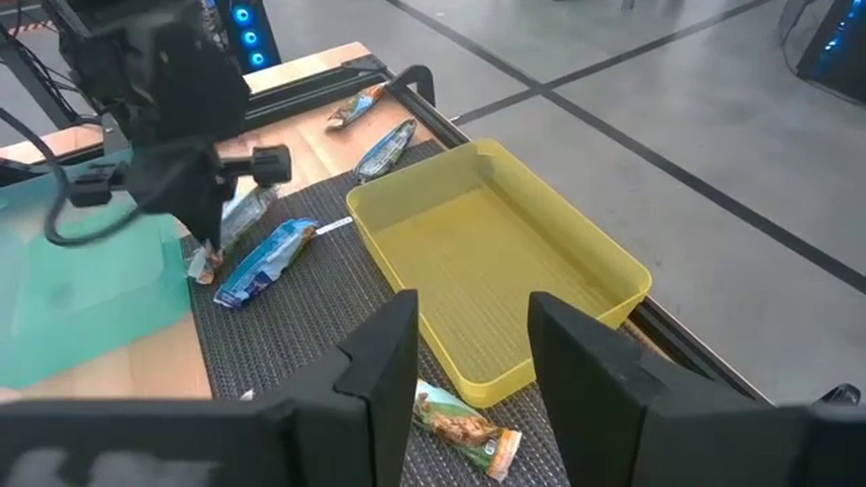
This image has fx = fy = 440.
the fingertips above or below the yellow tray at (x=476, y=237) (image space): below
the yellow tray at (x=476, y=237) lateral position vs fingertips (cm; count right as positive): 3.9
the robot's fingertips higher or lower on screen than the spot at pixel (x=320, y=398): higher
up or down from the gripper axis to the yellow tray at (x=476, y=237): down
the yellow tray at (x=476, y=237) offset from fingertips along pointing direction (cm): 36.6
